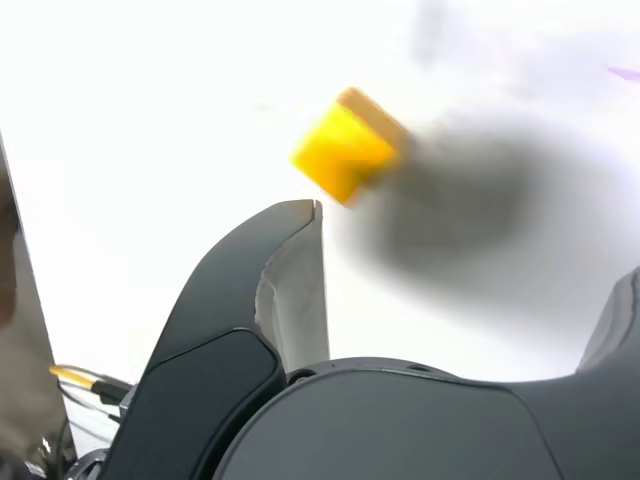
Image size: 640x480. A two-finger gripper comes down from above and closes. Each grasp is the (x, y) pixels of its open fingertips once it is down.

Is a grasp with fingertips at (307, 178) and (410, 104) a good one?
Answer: Yes

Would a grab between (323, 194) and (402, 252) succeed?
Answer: No

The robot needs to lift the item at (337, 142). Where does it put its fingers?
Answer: [[309, 104], [391, 177]]

